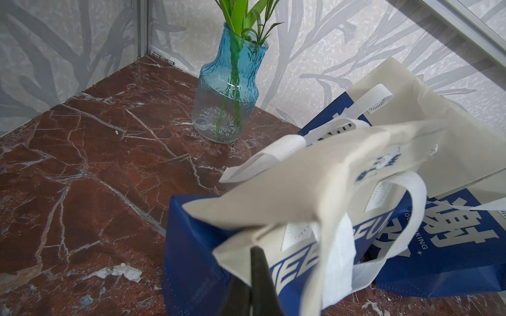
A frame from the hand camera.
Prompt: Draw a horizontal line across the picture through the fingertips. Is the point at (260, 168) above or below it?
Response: In the picture, the point at (260, 168) is above the fingertips.

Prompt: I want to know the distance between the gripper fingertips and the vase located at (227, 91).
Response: The distance from the fingertips to the vase located at (227, 91) is 285 millimeters.

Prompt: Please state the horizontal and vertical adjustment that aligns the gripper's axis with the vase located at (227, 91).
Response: To center the vase located at (227, 91) on the tool axis, the gripper moves 44 millimeters to the left and 42 millimeters up.

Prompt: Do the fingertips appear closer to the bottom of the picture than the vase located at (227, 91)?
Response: Yes.

